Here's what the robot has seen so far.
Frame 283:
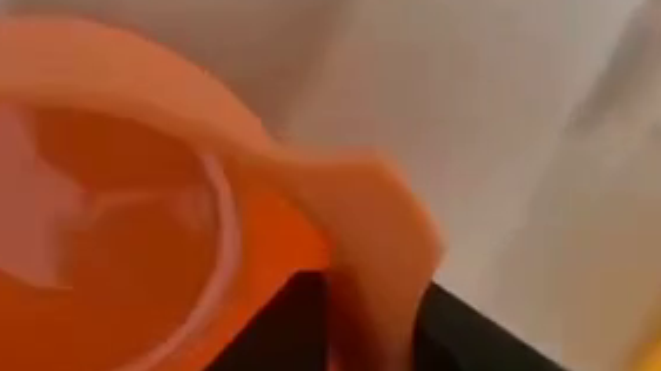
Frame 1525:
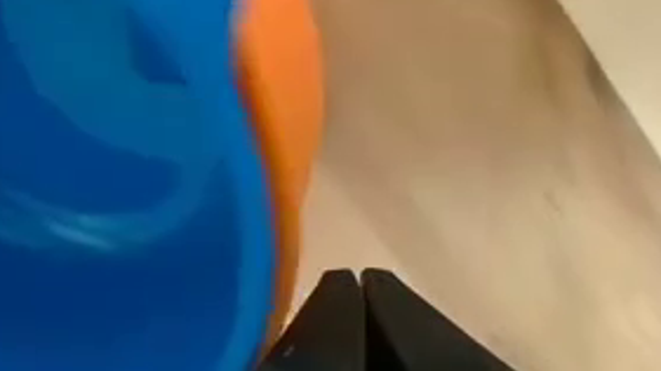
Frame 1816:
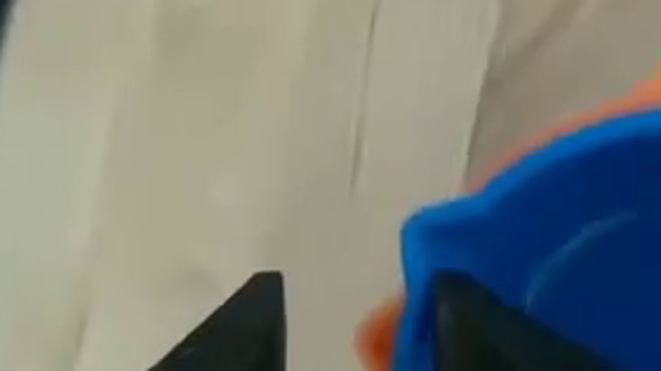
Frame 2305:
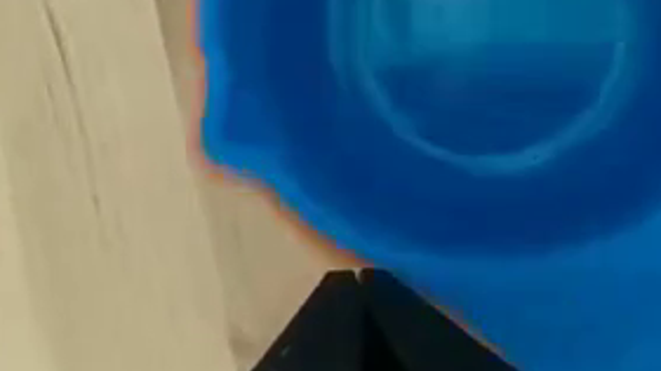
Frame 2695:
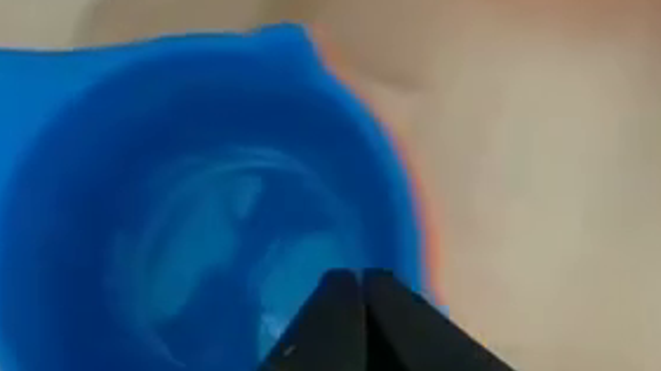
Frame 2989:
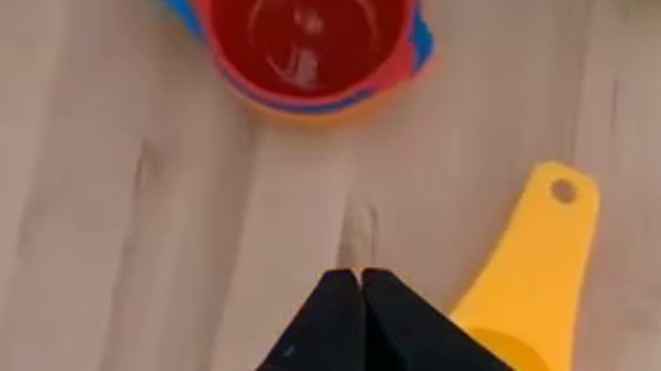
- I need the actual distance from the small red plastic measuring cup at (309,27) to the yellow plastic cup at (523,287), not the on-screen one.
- Estimated: 14.1cm.
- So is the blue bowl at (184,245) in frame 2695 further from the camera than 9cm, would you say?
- Yes.
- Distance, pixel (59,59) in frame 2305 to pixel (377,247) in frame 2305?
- Approximately 10.6cm.
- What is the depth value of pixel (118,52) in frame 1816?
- 21.2cm.
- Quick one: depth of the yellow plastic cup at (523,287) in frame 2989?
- 29.4cm from the camera.
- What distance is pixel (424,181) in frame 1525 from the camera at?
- 13.3cm or so.
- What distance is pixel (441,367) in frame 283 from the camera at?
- Its depth is about 8.2cm.
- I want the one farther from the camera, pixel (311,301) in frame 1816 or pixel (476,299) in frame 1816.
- Pixel (311,301) in frame 1816 is deeper.
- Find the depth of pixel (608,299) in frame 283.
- Close to 14.4cm.
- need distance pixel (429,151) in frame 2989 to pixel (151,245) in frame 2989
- Straight line: 12.6cm.
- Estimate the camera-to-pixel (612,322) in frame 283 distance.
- The camera is 14.7cm from pixel (612,322) in frame 283.
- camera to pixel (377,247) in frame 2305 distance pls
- I'd estimate 10.9cm.
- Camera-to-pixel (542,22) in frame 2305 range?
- 14.0cm from the camera.
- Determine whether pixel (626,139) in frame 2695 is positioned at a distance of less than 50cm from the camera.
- Yes.
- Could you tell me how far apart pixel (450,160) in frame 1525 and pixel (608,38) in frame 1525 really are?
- About 3.1cm, straight-line.
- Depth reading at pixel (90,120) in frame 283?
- I'd say 11.7cm.
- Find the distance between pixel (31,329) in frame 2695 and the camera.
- Approximately 13.7cm.
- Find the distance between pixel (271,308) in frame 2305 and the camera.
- Depth: 16.9cm.
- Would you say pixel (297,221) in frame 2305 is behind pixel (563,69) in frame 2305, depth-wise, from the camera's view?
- Yes.
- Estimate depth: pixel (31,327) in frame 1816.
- Looks like 21.5cm.
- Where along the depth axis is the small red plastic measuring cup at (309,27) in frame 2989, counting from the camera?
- 33.2cm, roughly.
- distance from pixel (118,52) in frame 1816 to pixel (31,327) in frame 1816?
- My estimate is 8.3cm.
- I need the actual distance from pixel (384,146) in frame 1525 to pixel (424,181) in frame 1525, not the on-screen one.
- It comes to 0.9cm.
